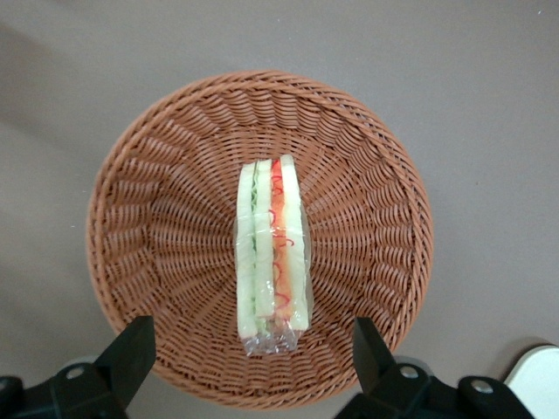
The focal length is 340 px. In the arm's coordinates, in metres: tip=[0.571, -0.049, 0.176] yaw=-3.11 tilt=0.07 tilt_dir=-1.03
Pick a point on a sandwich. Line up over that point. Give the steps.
Sandwich: pixel (271, 253)
Spot straight below the gripper: (265, 284)
Error right in the image: about 0.004 m
Error up in the image: about 0.019 m
Image right, in the arm's axes = (cos(yaw), sin(yaw)) = (cos(-3.11), sin(-3.11)) = (-1.000, -0.032)
Image up, in the arm's axes = (-sin(yaw), cos(yaw)) = (0.032, -1.000)
Move = error right * image right + error up * image up = 0.004 * (-1.000, -0.032) + 0.019 * (0.032, -1.000) = (-0.003, -0.019) m
New position = tip + move = (0.571, -0.049) + (-0.003, -0.019) = (0.568, -0.068) m
Distance to move = sqrt((-0.003)^2 + (-0.019)^2) = 0.019 m
Lined up to begin with (within 0.02 m)? 0.019 < 0.02, so yes
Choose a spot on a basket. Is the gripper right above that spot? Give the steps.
Basket: pixel (167, 174)
Spot straight below the gripper: (265, 284)
Error right in the image: about -0.100 m
Error up in the image: about 0.074 m
Image right, in the arm's axes = (cos(yaw), sin(yaw)) = (cos(-3.11), sin(-3.11)) = (-1.000, -0.032)
Image up, in the arm's axes = (-sin(yaw), cos(yaw)) = (0.032, -1.000)
Move = error right * image right + error up * image up = -0.100 * (-1.000, -0.032) + 0.074 * (0.032, -1.000) = (0.102, -0.071) m
New position = tip + move = (0.571, -0.049) + (0.102, -0.071) = (0.673, -0.120) m
Distance to move = sqrt(0.102^2 + (-0.071)^2) = 0.124 m
Lined up (within 0.02 m)? 0.124 >= 0.02, so no
